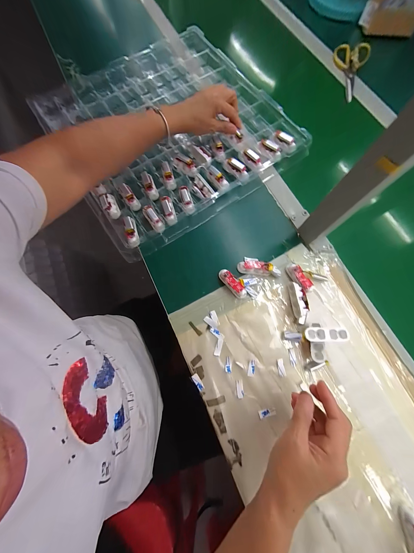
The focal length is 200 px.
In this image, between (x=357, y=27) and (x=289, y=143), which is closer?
(x=289, y=143)

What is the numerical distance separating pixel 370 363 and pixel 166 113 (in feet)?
1.876

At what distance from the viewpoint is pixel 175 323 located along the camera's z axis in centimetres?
34.4

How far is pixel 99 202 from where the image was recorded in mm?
373

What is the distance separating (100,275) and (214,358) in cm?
92.2

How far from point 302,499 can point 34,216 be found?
443 millimetres

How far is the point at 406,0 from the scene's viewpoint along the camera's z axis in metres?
0.490

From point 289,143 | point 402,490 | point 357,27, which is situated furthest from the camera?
point 357,27

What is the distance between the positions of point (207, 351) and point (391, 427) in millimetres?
305

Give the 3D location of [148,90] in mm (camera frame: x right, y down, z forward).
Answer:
(-153, -482, 505)

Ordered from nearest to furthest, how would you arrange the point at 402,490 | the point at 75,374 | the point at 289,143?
the point at 75,374, the point at 402,490, the point at 289,143

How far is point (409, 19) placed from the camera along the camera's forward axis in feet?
1.705

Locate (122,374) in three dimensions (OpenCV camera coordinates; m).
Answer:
(-0.154, 0.180, 0.356)

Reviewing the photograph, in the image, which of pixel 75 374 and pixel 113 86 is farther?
pixel 113 86

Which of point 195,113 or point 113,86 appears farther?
point 113,86

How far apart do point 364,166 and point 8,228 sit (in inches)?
16.18

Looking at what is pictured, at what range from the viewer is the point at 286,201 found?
41.6cm

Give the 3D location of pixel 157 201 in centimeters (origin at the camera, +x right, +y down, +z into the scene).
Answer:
(-10.3, -15.5, 40.5)

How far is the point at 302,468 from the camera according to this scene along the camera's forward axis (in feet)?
0.713

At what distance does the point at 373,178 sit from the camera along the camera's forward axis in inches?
9.22

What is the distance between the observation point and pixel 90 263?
1004mm

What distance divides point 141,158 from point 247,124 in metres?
0.274

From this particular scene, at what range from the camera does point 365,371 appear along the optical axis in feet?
1.071
